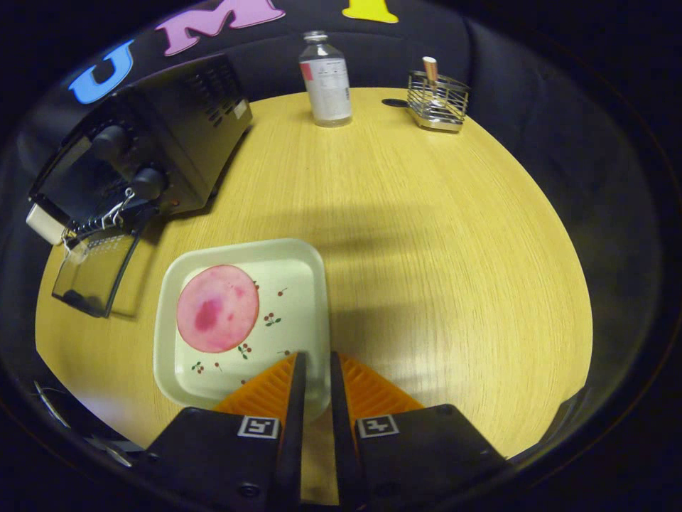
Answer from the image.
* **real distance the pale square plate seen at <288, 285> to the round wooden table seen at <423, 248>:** 0.116m
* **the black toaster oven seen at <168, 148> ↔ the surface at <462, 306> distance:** 0.285m
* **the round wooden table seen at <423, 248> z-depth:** 0.186m
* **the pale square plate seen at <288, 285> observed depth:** 0.178m
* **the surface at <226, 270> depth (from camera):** 0.188m
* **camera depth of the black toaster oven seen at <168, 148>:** 0.139m
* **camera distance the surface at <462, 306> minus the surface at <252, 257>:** -0.030m
